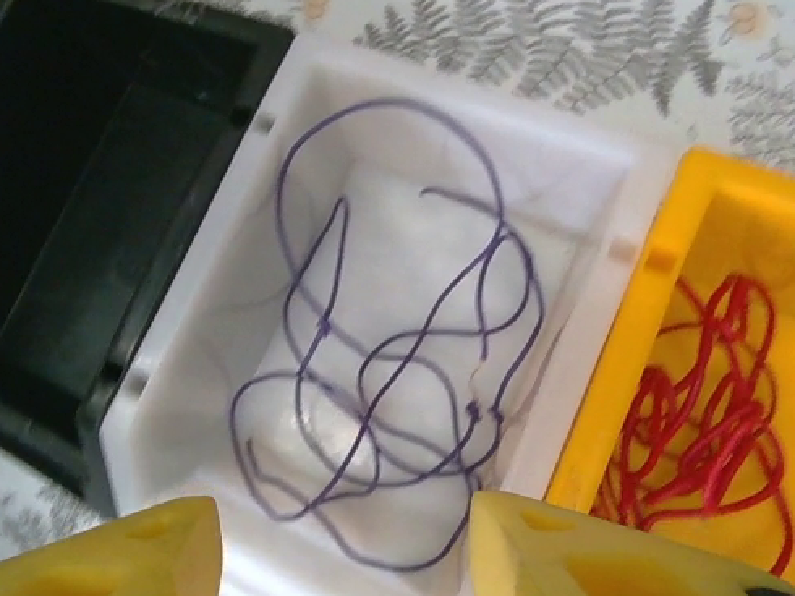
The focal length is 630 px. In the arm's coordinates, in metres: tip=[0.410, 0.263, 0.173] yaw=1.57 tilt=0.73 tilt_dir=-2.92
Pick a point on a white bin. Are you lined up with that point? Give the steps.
White bin: at (543, 122)
Spot straight below the gripper: (421, 484)
Error right in the image ≈ 0.046 m
Error up in the image ≈ 0.102 m
Image right, in the arm's axes = (cos(yaw), sin(yaw)) = (cos(1.57), sin(1.57)) = (0.001, 1.000)
Image up, in the arm's axes = (-sin(yaw), cos(yaw)) = (-1.000, 0.001)
Move = error right × image right + error up × image up = 0.046 × (0.001, 1.000) + 0.102 × (-1.000, 0.001) = (-0.102, 0.046) m
Target = tip + move = (0.410, 0.263) + (-0.102, 0.046) = (0.308, 0.309) m
Distance to move = √((-0.102)² + 0.046²) = 0.112 m
Lined up (within 0.02 m)? 0.112 ≥ 0.02, so no
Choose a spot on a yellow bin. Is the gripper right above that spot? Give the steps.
Yellow bin: at (753, 235)
Spot straight below the gripper: (421, 484)
Error right in the image ≈ 0.102 m
Error up in the image ≈ 0.067 m
Image right, in the arm's axes = (cos(yaw), sin(yaw)) = (cos(1.57), sin(1.57)) = (0.001, 1.000)
Image up, in the arm's axes = (-sin(yaw), cos(yaw)) = (-1.000, 0.001)
Move = error right × image right + error up × image up = 0.102 × (0.001, 1.000) + 0.067 × (-1.000, 0.001) = (-0.067, 0.102) m
Target = tip + move = (0.410, 0.263) + (-0.067, 0.102) = (0.343, 0.365) m
Distance to move = √((-0.067)² + 0.102²) = 0.122 m
Lined up (within 0.02 m)? 0.122 ≥ 0.02, so no
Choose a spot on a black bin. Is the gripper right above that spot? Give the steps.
Black bin: at (57, 251)
Spot straight below the gripper: (421, 484)
Error right in the image ≈ -0.161 m
Error up in the image ≈ 0.104 m
Image right, in the arm's axes = (cos(yaw), sin(yaw)) = (cos(1.57), sin(1.57)) = (0.001, 1.000)
Image up, in the arm's axes = (-sin(yaw), cos(yaw)) = (-1.000, 0.001)
Move = error right × image right + error up × image up = -0.161 × (0.001, 1.000) + 0.104 × (-1.000, 0.001) = (-0.104, -0.161) m
Target = tip + move = (0.410, 0.263) + (-0.104, -0.161) = (0.306, 0.102) m
Distance to move = √((-0.104)² + (-0.161)²) = 0.192 m
Lined up (within 0.02 m)? 0.192 ≥ 0.02, so no
